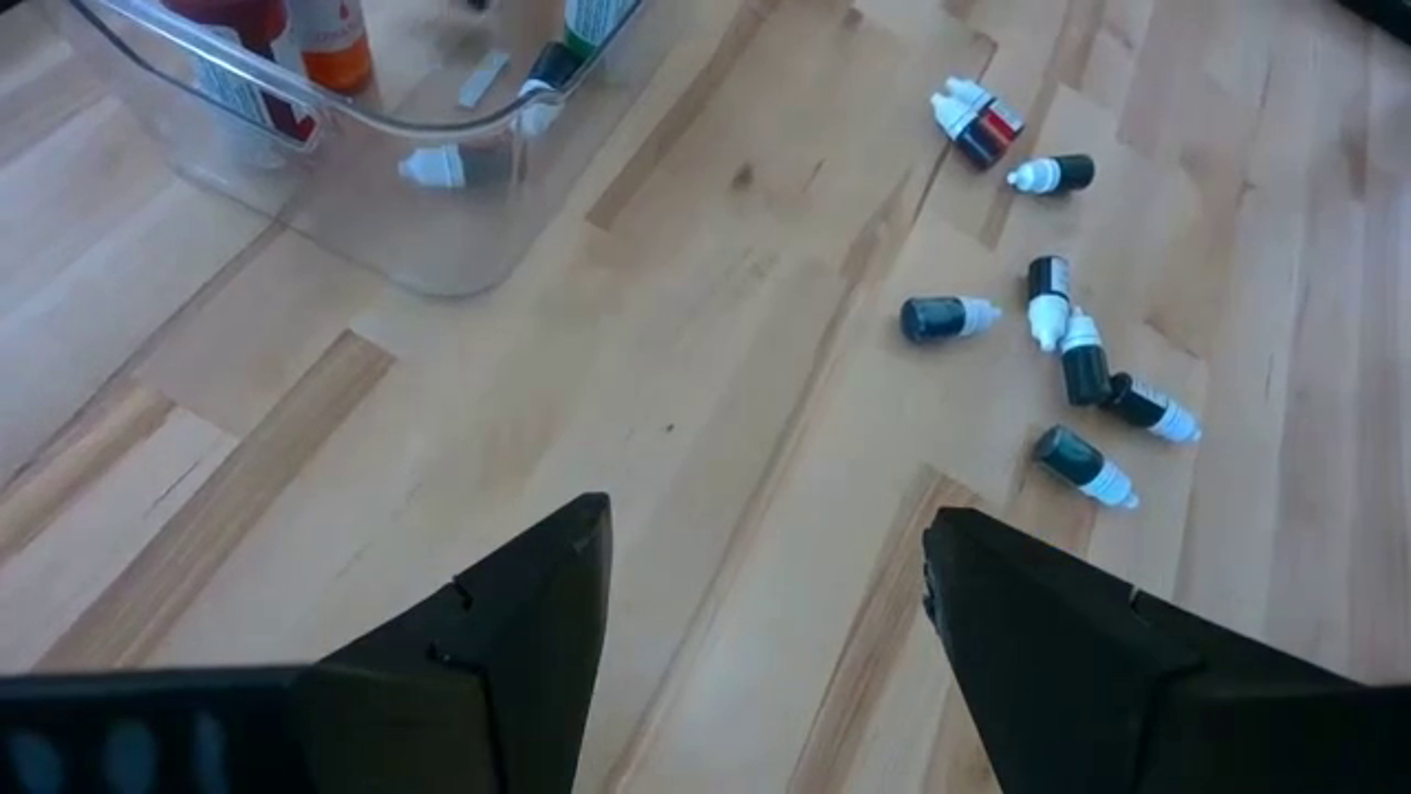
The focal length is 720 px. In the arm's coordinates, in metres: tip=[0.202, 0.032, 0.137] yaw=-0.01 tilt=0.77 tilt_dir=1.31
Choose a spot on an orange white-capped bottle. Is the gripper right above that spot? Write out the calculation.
Orange white-capped bottle: at (325, 56)
Going straight down, the gripper lands at: (636, 622)
Gap right in the picture ≈ -0.135 m
Gap up in the picture ≈ 0.206 m
Picture right, in the arm's axes = (cos(yaw), sin(yaw)) = (cos(-0.01), sin(-0.01)) = (1.000, -0.010)
Picture up, in the arm's axes = (-sin(yaw), cos(yaw)) = (0.010, 1.000)
Move = gap right × picture right + gap up × picture up = -0.135 × (1.000, -0.010) + 0.206 × (0.010, 1.000) = (-0.133, 0.207) m
New position = tip + move = (0.202, 0.032) + (-0.133, 0.207) = (0.069, 0.239) m
Length of the move = √((-0.133)² + 0.207²) = 0.246 m
Lined up (within 0.02 m)? 0.246 ≥ 0.02, so no
